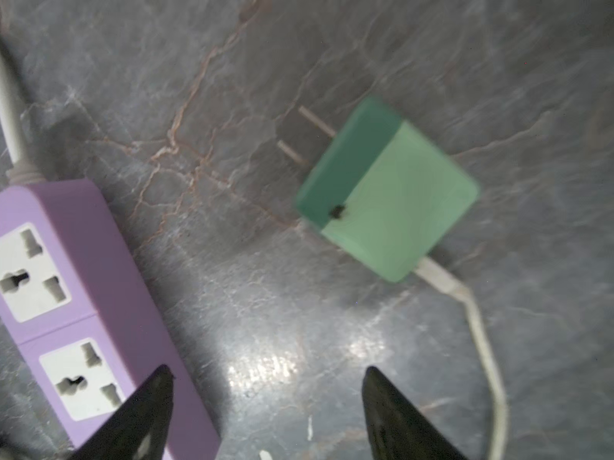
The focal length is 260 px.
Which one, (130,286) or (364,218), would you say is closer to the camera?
(364,218)

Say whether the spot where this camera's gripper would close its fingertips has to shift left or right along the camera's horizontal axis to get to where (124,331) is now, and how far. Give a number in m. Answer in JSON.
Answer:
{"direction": "left", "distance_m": 0.067}

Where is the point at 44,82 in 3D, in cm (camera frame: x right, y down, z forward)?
(-12.3, -6.5, 10.5)

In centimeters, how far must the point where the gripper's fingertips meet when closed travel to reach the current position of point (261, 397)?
5.4

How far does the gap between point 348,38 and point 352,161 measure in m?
0.050

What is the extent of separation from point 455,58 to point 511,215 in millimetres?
60

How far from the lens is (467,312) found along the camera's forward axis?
12.4 centimetres

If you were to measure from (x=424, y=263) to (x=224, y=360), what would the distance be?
105mm

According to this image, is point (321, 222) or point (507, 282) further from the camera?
point (507, 282)

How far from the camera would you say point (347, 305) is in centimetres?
12.4

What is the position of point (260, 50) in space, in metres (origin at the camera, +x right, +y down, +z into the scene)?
(-0.019, -0.068, 0.103)

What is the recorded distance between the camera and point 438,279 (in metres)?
0.102

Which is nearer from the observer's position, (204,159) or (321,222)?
(321,222)

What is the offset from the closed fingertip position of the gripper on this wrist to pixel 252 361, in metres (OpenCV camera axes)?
(-0.016, 0.013, 0.037)

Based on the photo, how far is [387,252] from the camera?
0.094 meters

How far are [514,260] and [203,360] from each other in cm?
15.0

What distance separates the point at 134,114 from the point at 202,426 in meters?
0.151

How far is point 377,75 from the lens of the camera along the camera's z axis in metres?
0.105

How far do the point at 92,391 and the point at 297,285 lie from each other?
0.103 m

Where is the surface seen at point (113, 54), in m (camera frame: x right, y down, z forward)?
(-0.085, -0.072, 0.103)

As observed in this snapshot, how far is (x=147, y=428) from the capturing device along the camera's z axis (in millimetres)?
70

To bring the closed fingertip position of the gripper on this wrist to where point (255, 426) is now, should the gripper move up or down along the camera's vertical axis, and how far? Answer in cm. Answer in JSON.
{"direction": "down", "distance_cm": 5.0}

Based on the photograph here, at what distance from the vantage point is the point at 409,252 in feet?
0.309

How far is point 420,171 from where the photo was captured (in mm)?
87

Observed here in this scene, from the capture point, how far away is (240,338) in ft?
0.421
